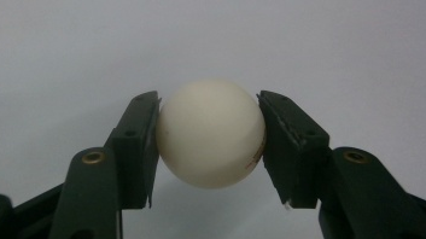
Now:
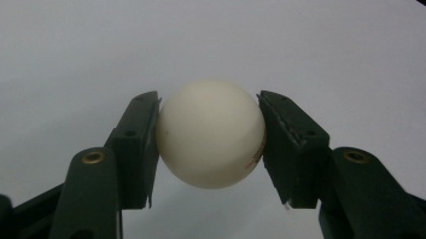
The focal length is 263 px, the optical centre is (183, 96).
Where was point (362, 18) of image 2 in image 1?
[403, 17]
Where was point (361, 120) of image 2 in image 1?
[410, 144]
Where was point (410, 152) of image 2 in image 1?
out of view
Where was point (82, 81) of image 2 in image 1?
[70, 100]
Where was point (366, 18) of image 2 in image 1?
[407, 17]
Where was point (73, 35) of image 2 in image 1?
[63, 44]
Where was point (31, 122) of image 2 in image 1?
[6, 152]
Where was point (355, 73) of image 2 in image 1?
[398, 84]
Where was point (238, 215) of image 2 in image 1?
out of view
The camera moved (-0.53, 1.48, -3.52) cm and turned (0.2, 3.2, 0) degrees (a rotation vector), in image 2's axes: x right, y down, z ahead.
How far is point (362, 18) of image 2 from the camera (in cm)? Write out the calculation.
Match in image 1: (403, 17)
Lens distortion: small
With the camera's turn undone = (403, 17) rotated by (-0.2, -3.2, 0) degrees = (379, 21)
Parallax in x = 379 - 362 = 17 px
Pixels from centre = 379 - 183 = 196 px
Depth = (focal length · move right - pixels from centre · move ahead) / parallax = (263 · (-0.53) - 196 · (-3.52)) / 17 = (-139.39 - (-689.92)) / 17 = 550.53 / 17 = 32.4 cm
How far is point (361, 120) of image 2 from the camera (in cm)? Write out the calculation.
Match in image 1: (410, 144)
Lens distortion: small
With the camera's turn undone = (410, 144) rotated by (-0.2, -3.2, 0) degrees = (386, 143)
Parallax in x = 386 - 361 = 25 px
Pixels from centre = 386 - 183 = 203 px
Depth = (focal length · move right - pixels from centre · move ahead) / parallax = (263 · (-0.53) - 203 · (-3.52)) / 25 = (-139.39 - (-714.56)) / 25 = 575.17 / 25 = 23.0 cm
